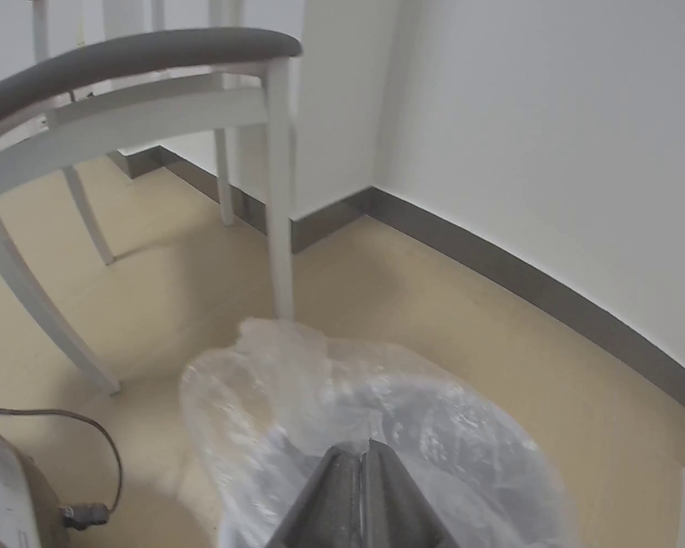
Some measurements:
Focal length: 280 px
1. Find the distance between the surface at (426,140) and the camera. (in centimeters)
about 62.9 centimeters
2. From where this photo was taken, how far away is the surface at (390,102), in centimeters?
about 63.5 centimeters
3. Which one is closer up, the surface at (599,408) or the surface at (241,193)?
the surface at (599,408)
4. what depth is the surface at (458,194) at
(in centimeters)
about 64.3 centimeters
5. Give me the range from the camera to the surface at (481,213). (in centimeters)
about 62.7 centimeters
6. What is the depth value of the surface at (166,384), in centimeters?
about 40.7 centimeters
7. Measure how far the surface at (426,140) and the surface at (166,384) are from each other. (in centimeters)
about 72.9 centimeters
